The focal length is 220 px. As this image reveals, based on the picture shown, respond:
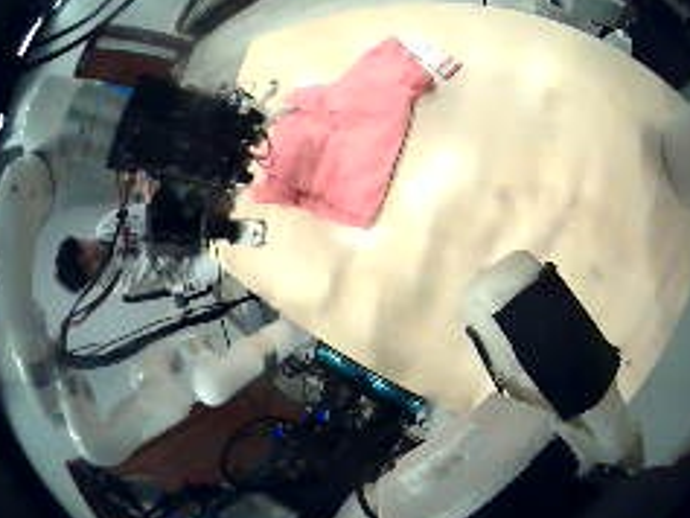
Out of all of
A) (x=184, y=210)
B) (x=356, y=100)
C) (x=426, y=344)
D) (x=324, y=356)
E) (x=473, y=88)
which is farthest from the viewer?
(x=324, y=356)

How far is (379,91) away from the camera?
29.9 centimetres

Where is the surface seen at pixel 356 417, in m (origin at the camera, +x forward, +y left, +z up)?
(0.670, -0.029, -0.556)

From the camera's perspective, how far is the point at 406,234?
352 millimetres

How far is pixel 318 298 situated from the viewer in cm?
48.6

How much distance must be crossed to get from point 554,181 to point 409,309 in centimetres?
31.3

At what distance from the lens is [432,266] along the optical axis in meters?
0.339

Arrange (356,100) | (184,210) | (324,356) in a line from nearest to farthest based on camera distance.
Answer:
(184,210) < (356,100) < (324,356)

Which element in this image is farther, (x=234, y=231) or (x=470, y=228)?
(x=470, y=228)

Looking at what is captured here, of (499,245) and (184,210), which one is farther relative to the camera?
(499,245)

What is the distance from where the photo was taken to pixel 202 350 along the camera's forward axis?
0.396 meters

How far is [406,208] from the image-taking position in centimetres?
34.4

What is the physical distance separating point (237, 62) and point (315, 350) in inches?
109.64

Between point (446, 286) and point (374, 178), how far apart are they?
0.694ft

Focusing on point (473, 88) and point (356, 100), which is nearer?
point (473, 88)

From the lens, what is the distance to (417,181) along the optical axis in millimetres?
324

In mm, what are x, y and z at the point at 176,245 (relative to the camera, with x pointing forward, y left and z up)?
(209, 187, 12)

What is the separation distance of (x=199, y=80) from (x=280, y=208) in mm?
3537

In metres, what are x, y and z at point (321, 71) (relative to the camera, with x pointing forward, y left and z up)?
(0.373, 0.060, 0.400)

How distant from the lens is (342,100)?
1.116ft

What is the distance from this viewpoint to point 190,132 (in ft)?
0.501

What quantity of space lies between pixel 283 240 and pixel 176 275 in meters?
1.450

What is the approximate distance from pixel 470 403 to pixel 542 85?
0.568m
